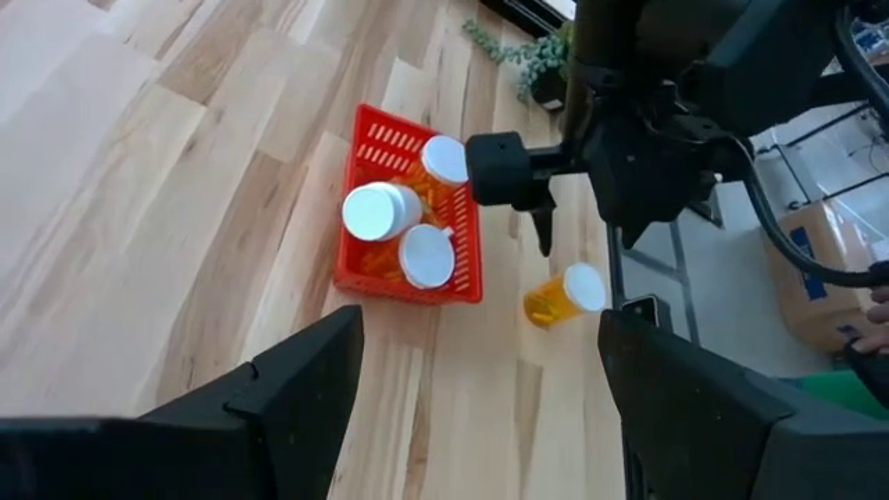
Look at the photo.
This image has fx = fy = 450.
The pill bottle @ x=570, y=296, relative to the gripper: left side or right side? right
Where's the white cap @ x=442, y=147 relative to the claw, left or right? left
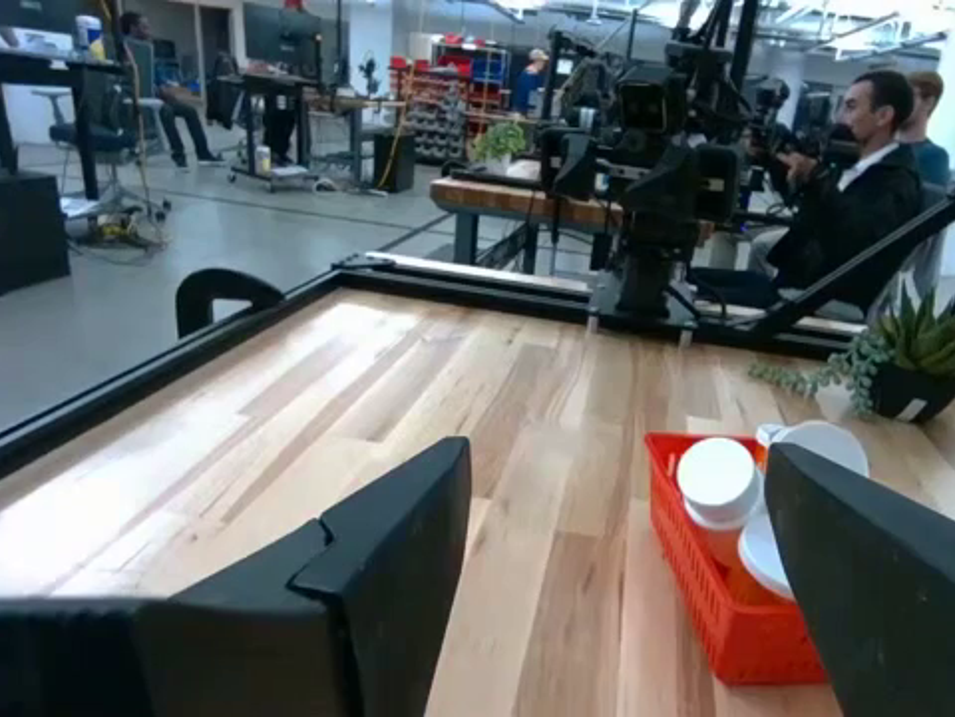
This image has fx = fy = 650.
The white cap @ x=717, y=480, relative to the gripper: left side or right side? right
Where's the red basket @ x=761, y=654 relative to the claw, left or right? right
